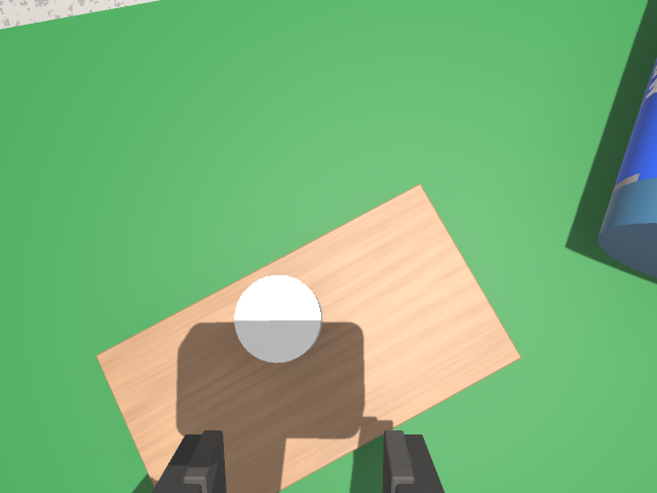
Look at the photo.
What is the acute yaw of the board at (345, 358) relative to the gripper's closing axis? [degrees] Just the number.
28
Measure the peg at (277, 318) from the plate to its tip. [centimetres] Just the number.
1.2
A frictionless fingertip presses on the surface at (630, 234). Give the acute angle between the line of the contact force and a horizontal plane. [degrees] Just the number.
0
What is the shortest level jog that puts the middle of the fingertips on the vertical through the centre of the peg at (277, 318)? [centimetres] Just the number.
4.1
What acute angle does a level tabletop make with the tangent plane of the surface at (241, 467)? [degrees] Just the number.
0
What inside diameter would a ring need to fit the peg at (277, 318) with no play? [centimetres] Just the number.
2.9
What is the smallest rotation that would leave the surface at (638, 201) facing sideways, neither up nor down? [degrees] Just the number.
15
